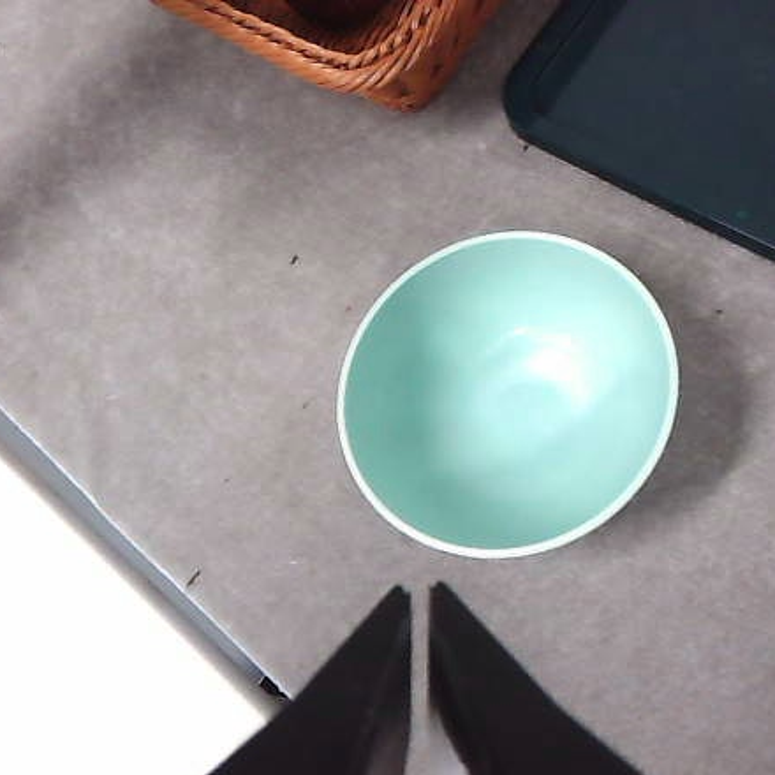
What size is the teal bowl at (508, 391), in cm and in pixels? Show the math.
Real size ≈ 12.3 cm
Edge pixels: (383, 519), (631, 271)
Size in pixels = √((631 - 383)² + (519 - 271)²) = 351 px
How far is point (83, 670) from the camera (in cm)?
36.1
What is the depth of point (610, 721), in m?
0.284
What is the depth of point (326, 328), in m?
0.373
